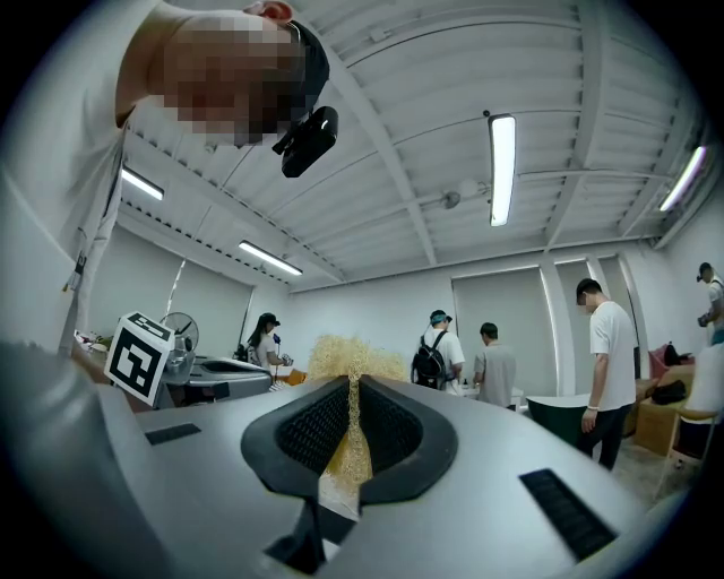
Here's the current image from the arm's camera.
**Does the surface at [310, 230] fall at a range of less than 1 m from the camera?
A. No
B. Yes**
A.

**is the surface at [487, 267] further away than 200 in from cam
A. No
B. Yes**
A.

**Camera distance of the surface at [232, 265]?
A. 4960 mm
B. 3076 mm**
B.

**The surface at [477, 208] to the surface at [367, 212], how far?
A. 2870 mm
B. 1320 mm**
B.

